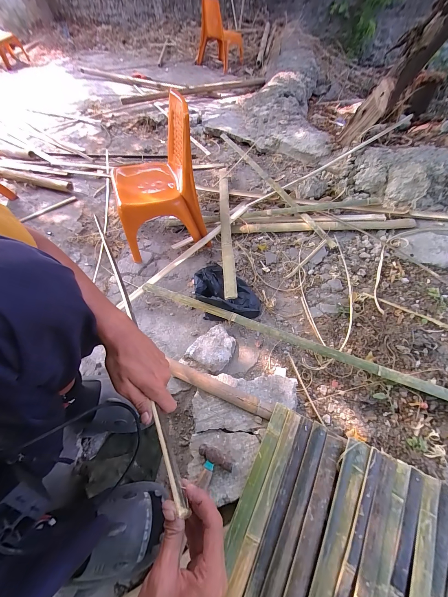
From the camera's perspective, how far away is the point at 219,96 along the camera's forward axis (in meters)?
2.14

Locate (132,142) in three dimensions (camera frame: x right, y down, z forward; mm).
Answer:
(-615, -1046, 1578)

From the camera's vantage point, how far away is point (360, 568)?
16.28 inches

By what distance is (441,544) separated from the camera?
0.43 m

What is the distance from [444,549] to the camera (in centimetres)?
43.1

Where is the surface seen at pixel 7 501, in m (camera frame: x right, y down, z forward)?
(-0.220, 0.207, 0.240)

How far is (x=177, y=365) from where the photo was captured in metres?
0.59

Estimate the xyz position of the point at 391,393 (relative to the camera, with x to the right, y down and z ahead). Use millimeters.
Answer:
(424, 242, 598)

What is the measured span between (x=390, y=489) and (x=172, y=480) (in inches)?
18.33

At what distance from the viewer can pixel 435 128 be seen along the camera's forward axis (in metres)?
1.00

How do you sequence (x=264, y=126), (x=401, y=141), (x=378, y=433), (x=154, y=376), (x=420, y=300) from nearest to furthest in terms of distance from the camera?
(x=154, y=376) < (x=378, y=433) < (x=420, y=300) < (x=401, y=141) < (x=264, y=126)

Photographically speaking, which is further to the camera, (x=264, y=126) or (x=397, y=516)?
(x=264, y=126)

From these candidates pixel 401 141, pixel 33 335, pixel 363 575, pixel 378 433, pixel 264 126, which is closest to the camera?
pixel 33 335

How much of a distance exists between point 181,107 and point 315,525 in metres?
1.08

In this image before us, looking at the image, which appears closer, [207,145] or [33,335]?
[33,335]

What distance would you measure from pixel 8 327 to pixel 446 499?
0.77 metres

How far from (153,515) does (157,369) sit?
0.34 metres

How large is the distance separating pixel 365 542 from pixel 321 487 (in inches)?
4.05

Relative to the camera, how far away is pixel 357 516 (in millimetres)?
447

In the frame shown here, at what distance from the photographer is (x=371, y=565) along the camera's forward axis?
0.41m

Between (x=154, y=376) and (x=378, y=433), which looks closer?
(x=154, y=376)

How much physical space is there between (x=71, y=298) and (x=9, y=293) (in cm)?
6.1

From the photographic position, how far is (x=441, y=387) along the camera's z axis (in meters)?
0.57
